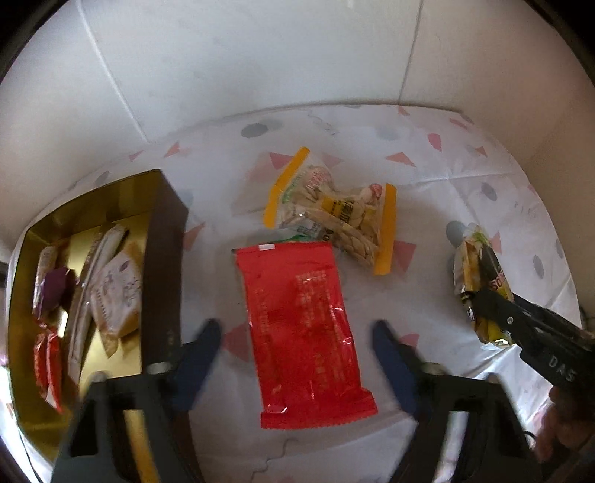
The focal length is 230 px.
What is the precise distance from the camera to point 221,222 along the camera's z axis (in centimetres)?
18.6

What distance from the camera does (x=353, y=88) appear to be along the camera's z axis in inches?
9.85

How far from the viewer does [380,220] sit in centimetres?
16.5

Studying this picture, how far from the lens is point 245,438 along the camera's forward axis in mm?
122

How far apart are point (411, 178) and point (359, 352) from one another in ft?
0.563

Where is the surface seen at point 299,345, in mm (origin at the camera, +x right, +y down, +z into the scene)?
(2, 48, 115)

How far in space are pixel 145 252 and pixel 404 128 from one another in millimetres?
300

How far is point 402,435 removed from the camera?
11.7 cm

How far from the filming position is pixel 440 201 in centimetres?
18.9

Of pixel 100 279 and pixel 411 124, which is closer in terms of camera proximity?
pixel 100 279

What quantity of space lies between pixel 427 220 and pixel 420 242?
0.087 ft

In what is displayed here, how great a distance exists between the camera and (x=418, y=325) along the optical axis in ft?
0.490

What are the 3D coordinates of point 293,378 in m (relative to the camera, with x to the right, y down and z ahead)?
(-0.001, 0.064, 0.107)

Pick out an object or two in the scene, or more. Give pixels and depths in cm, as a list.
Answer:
- flat red snack packet (301,323): 12.1 cm
- gold tray (160,260): 13.6 cm

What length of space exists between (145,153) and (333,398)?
13.22 inches

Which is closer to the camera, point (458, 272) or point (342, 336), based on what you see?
point (342, 336)

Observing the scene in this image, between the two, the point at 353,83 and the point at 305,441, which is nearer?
the point at 305,441

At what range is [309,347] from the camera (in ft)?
0.376
